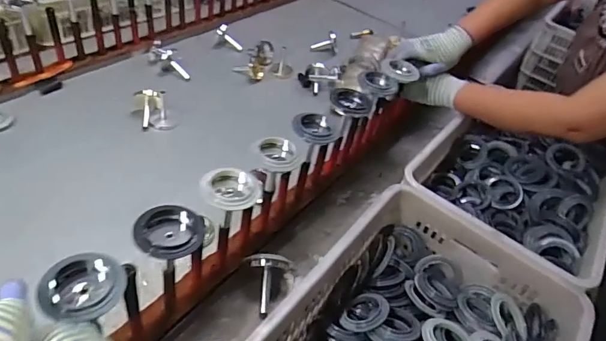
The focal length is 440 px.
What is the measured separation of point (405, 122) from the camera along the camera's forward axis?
3.495 ft

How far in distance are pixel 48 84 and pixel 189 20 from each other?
0.453 m

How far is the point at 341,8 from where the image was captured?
1.441m

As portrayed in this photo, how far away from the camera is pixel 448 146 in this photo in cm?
98.2

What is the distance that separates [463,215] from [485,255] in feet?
0.247

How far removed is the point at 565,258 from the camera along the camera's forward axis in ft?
2.417

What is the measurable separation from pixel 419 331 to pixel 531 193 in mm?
388

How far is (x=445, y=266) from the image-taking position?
2.508 feet

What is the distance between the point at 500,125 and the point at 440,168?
15.8 cm

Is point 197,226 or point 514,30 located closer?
point 197,226

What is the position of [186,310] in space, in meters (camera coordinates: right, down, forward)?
(-0.162, 0.195, 0.614)

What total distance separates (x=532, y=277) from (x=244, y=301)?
44.2cm

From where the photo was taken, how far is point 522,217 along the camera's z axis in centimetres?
85.8

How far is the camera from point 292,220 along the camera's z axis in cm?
78.6

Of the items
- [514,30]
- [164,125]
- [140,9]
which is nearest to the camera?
[164,125]

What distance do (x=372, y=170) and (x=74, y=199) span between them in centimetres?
59.7

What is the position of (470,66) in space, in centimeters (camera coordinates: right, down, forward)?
(50.8, -31.6, 133.8)

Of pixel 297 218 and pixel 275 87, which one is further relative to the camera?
pixel 275 87

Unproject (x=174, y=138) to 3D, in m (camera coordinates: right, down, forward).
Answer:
(-0.274, -0.068, 0.939)

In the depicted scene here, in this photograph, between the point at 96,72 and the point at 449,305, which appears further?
the point at 96,72

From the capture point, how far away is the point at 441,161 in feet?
3.232

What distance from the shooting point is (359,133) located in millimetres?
898

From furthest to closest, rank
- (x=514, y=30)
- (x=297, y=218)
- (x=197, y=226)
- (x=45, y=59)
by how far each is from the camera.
(x=514, y=30) > (x=45, y=59) > (x=297, y=218) > (x=197, y=226)
